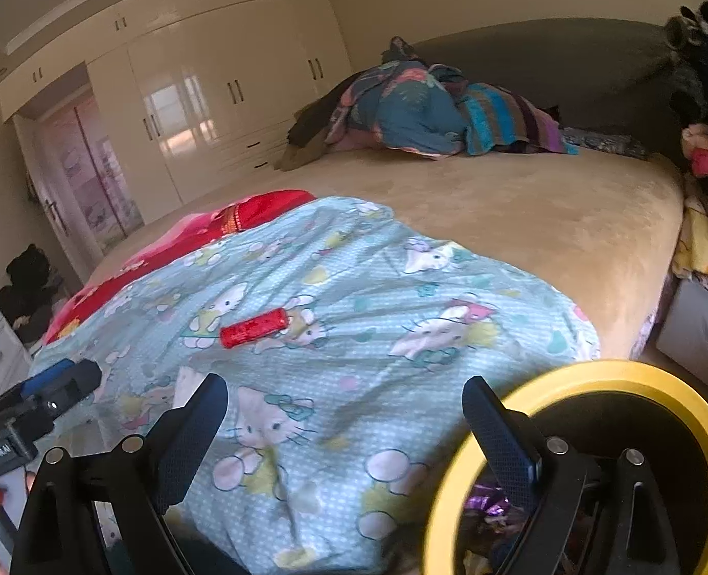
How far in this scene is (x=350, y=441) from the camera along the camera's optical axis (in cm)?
22.9

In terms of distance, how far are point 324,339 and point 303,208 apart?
0.391 metres

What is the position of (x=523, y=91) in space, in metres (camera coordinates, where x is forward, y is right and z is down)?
(1.160, 0.844, -0.970)

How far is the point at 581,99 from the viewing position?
0.908m

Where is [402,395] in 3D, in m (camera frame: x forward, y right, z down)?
(0.258, 0.042, 0.093)

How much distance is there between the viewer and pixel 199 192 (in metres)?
2.466

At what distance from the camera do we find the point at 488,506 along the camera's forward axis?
0.555 ft

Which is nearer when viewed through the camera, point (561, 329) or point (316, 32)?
point (561, 329)

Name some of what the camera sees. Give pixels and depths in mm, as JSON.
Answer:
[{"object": "yellow-rimmed black bin", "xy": [603, 374], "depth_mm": 193}, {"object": "beige bed", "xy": [527, 205], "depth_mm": 545}]

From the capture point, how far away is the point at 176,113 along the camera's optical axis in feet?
6.748

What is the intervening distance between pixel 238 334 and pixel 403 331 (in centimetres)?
20.8

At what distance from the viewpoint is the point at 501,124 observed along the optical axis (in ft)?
2.817

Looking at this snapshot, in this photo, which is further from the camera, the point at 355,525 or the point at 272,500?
the point at 272,500

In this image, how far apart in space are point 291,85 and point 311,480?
306.4 centimetres

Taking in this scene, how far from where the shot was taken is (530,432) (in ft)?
0.245

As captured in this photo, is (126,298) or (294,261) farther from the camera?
(126,298)

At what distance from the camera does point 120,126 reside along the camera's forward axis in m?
1.829

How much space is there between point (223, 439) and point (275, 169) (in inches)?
65.41
